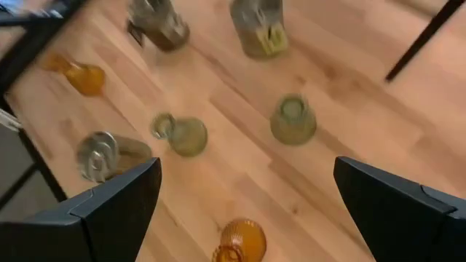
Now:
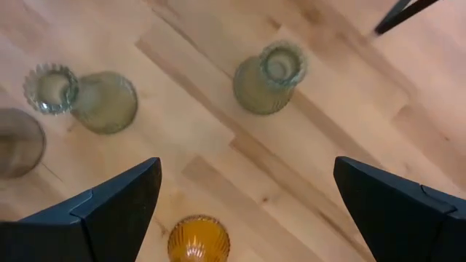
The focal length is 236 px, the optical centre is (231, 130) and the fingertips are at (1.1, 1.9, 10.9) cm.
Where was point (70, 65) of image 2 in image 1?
[172, 113]
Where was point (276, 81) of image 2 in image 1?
[292, 119]
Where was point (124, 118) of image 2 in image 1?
[197, 146]
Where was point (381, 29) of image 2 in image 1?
[389, 77]
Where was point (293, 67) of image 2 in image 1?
[301, 109]
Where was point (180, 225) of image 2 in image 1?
[231, 224]
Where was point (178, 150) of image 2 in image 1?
[231, 169]
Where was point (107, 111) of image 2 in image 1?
[188, 141]
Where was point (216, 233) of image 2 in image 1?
[256, 233]
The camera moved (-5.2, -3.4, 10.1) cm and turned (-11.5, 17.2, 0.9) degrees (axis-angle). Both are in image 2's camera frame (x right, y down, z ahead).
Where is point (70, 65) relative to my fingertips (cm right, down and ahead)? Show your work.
Match in image 1: (172, 113)
Lens distortion: small, but there's too little parallax to triangulate reliably
Depth ≈ 25.8 cm
Right of the camera ≈ -17.8 cm
Down from the camera ≈ -7.1 cm
From the fingertips = (right, down, depth) − fingertips = (-17.8, -7.1, 25.8) − (1.1, 1.9, 10.9) = (-18.9, -9.0, 14.9) cm
Between the fingers? no
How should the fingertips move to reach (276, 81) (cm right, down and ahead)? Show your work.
Match in image 1: (292, 119)
Lens distortion: small
Without the rotation = (292, 119) rotated by (11.5, -17.2, -0.9) degrees = (220, 71)
Parallax in x = 220 − 276 = -56 px
Pixels from centre = 220 − 231 = -11 px
Depth = (focal length × move right − pixels from centre × move ahead) / parallax = (236 × (-5.2) − (-11) × 10.1) / (-56) = (-1227.2 − (-111.1)) / (-56) = -1116.1 / (-56) = 19.9 cm
Right of the camera = (x − centre x) × depth / focal length = (276 − 231) × 19.9 / 236 = 3.8 cm
Down from the camera = (y − centre y) × depth / focal length = (81 − 130) × 19.9 / 236 = -4.1 cm
From the fingertips = (right, down, depth) − fingertips = (3.8, -4.1, 19.9) − (1.1, 1.9, 10.9) = (2.7, -6.0, 9.0) cm
Between the fingers? no
